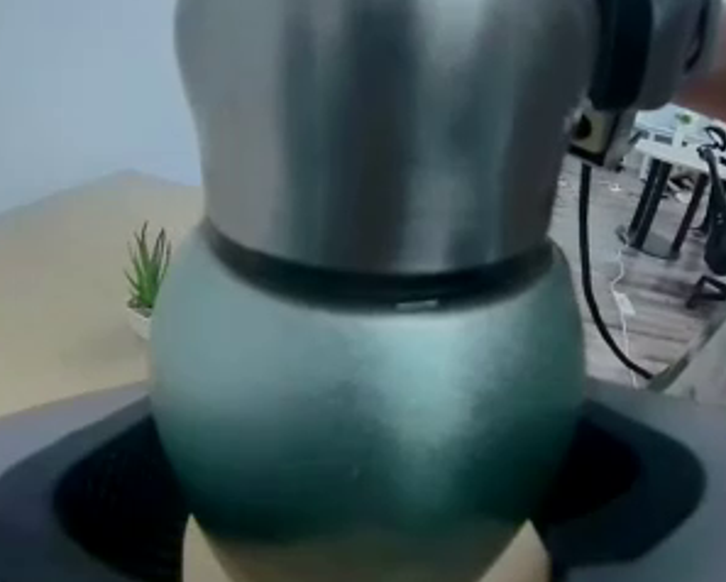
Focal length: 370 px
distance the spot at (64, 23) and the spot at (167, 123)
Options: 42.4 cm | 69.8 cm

42.4 cm

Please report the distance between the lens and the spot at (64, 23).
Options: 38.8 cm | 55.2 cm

55.2 cm

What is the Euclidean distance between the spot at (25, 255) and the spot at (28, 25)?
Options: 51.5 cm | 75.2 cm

51.5 cm

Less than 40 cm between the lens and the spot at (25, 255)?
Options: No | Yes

No

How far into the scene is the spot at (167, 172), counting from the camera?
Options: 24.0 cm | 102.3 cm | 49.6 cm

102.3 cm

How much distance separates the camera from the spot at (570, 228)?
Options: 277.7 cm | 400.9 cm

277.7 cm

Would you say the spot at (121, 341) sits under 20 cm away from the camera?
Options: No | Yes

No

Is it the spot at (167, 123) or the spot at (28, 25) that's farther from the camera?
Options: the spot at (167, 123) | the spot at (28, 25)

the spot at (167, 123)

